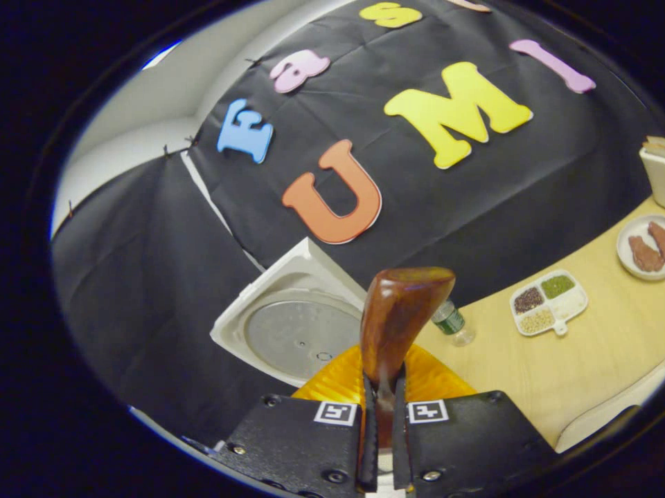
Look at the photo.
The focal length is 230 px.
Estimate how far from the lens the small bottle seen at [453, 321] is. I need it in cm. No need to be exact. The depth is 37 cm.
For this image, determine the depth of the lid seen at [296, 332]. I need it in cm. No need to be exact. Roughly 25 cm from the viewpoint.
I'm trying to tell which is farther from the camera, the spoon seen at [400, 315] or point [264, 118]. Point [264, 118] is further away.
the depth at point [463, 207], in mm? 497 mm or so.
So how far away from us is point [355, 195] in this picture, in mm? About 630 mm.
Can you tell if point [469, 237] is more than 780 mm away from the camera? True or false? false
